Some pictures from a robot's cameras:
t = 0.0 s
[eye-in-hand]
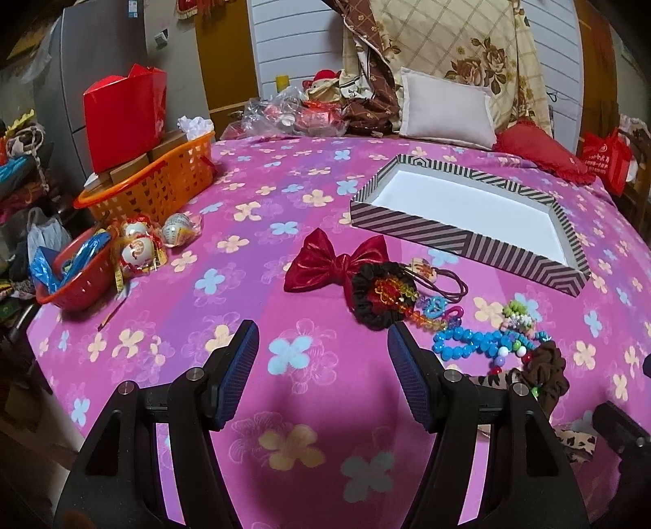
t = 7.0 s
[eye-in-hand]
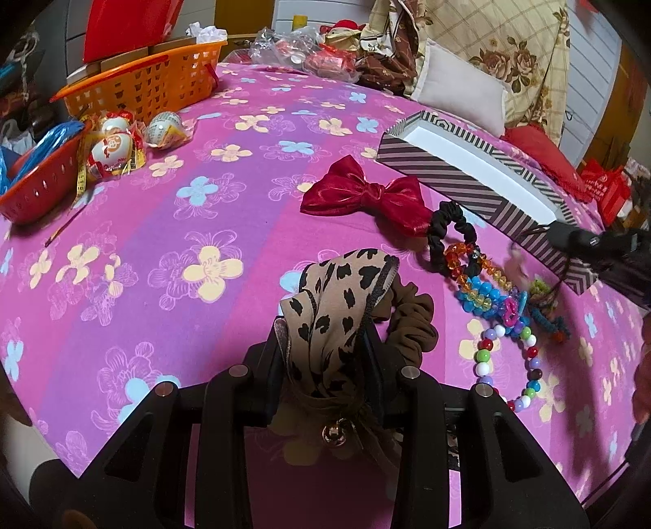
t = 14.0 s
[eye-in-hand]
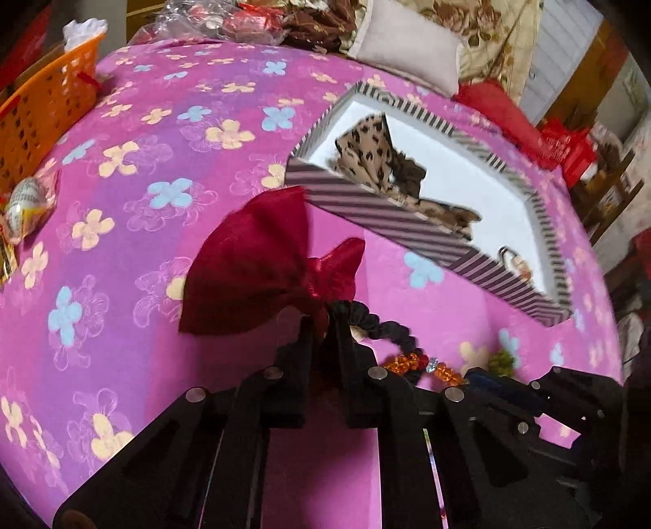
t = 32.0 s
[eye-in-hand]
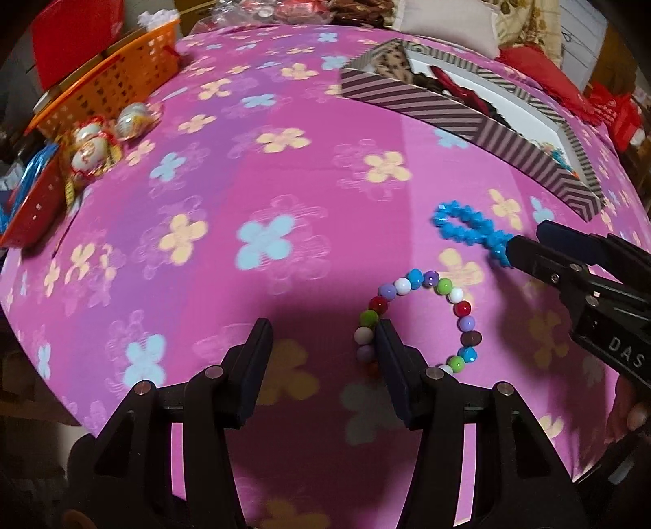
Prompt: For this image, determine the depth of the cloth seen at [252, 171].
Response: Approximately 6.9 in

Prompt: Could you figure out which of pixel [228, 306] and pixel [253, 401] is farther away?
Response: Pixel [228, 306]

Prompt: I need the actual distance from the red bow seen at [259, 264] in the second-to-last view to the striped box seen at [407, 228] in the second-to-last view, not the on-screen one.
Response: Approximately 4.6 in

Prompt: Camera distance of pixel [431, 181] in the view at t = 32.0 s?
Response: Approximately 6.7 in

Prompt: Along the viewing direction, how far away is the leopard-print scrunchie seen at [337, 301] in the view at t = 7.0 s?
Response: Approximately 4.1 in

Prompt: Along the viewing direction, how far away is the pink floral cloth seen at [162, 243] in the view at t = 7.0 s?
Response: Approximately 5.9 in

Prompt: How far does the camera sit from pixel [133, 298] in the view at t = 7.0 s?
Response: Approximately 4.8 in

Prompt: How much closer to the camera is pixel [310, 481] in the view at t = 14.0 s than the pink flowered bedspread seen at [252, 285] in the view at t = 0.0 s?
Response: 6.3 in

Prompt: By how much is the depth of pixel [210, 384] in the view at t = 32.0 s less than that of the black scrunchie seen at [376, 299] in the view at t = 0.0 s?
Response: 5.6 in

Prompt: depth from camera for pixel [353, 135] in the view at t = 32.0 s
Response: Approximately 7.6 in

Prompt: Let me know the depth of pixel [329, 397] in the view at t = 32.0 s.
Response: Approximately 4.4 in

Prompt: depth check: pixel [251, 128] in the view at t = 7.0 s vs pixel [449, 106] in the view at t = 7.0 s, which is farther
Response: Pixel [449, 106] in the view at t = 7.0 s

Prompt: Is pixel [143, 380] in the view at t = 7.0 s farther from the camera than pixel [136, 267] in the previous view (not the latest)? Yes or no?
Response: No

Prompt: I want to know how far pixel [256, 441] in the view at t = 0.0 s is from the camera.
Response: Approximately 5.5 in

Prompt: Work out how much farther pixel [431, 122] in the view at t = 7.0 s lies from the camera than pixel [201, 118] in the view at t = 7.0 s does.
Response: Approximately 3.0 in

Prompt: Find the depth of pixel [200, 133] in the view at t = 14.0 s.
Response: Approximately 7.7 in

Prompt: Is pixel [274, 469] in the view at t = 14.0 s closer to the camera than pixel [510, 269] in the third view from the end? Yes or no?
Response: Yes

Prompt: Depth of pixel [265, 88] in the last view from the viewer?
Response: Approximately 9.4 in

